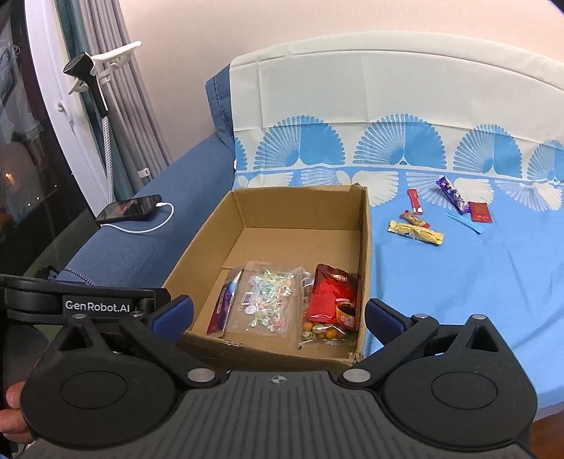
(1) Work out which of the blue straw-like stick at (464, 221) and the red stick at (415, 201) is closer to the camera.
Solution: the blue straw-like stick
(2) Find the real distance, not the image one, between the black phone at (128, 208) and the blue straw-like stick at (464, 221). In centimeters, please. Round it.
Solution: 75 centimeters
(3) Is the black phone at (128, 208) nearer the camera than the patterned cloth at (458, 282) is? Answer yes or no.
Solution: no
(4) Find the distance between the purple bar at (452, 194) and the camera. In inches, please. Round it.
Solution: 21 inches
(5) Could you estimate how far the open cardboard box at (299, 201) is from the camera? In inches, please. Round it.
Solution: 21 inches
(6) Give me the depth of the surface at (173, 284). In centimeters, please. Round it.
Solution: 37 centimeters
